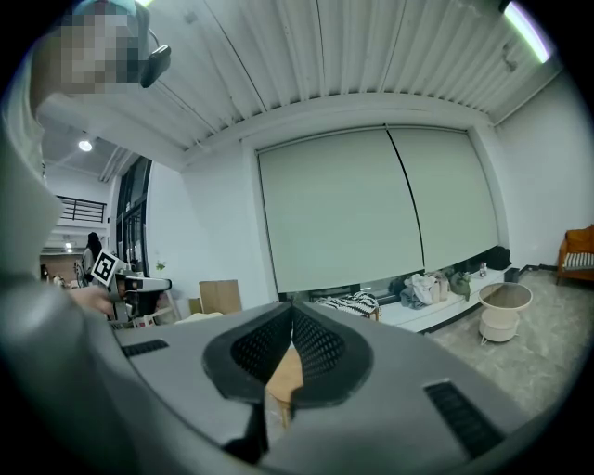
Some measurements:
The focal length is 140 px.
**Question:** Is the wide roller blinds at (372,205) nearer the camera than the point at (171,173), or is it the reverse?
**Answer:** The wide roller blinds at (372,205) and the point at (171,173) differ in depth, and the closer of them is the wide roller blinds at (372,205).

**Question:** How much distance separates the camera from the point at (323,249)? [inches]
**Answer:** The camera is separated from the point at (323,249) by 60.3 in.

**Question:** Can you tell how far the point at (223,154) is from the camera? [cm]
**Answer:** The z-distance from the camera to the point at (223,154) is 164.6 cm.

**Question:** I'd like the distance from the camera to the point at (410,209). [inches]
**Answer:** The z-distance from the camera to the point at (410,209) is 53.4 in.

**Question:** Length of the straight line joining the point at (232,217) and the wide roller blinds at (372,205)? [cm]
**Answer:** The estimated distance from the wide roller blinds at (372,205) to the point at (232,217) is 161.2 cm.

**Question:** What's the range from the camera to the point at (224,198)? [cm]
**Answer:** The camera is separated from the point at (224,198) by 159.2 cm.

